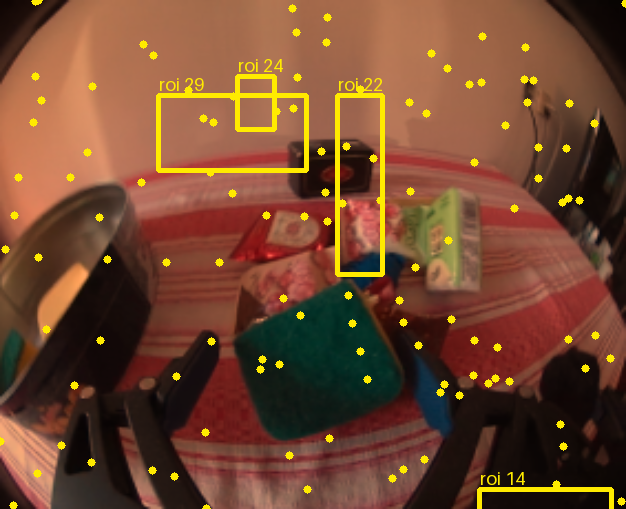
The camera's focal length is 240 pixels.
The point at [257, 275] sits 163 millimeters from the camera.
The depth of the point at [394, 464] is 95 millimeters.
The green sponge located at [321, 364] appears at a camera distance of 95 millimeters.
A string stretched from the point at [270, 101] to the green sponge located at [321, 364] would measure 428 millimeters.
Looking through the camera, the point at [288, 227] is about 179 millimeters away.
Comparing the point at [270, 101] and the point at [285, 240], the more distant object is the point at [270, 101].
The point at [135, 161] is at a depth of 370 millimeters.
